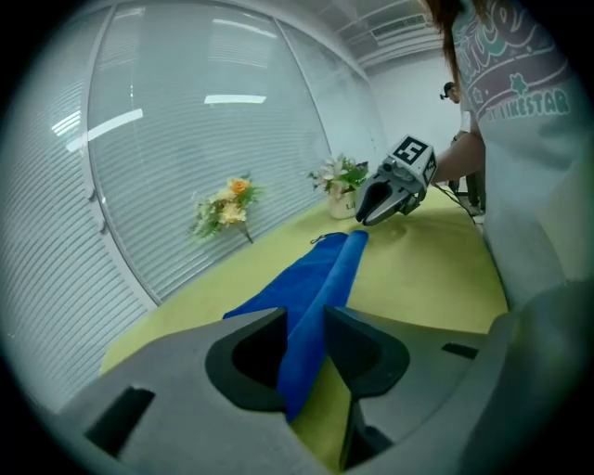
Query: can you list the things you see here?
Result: there's a blue folded cloth item, a yellow-green tabletop, two bunches of flowers, windows with blinds, grippers and a person in a printed t-shirt.
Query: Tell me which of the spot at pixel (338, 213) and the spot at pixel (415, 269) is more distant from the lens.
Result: the spot at pixel (338, 213)
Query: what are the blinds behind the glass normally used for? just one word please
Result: shading
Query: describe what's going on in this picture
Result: a fisheye view over a yellow-green table where a gripper is around a piece of blue fabric, with another gripper held by a person near the far end of it.
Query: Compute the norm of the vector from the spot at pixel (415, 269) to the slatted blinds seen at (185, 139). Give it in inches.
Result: 26.0in
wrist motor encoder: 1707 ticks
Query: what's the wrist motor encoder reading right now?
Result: the wrist motor encoder reads 1707 ticks.
